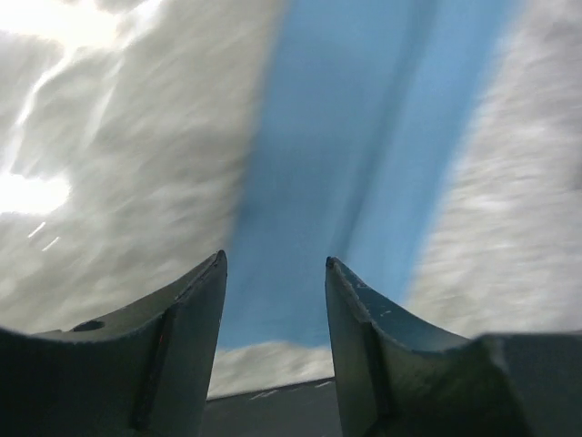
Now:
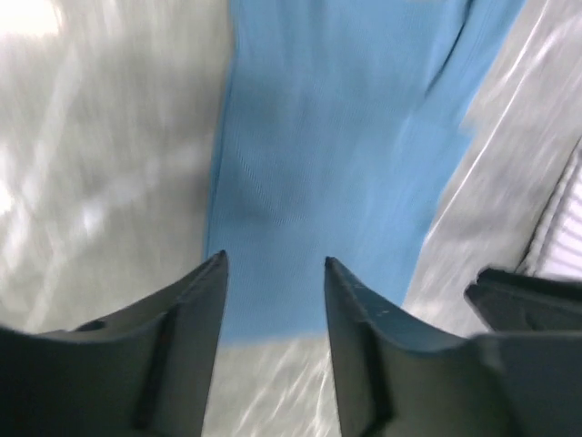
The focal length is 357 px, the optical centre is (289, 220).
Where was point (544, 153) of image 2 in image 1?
out of view
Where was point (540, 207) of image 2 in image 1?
out of view
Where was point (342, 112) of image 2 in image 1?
out of view
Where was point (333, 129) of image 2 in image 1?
out of view
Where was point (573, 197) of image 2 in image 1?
out of view
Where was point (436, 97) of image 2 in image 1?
out of view
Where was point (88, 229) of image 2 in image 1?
[149, 18]
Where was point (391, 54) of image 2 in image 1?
out of view
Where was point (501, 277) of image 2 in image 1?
moved
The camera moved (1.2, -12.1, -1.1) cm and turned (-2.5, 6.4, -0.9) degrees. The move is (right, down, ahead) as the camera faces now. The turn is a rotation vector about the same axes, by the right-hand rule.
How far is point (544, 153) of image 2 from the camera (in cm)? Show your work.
Match in image 1: out of view, so can't triangulate
Depth: about 37.6 cm
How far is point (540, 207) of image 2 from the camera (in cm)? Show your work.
Match in image 1: out of view, so can't triangulate
Depth: about 41.4 cm
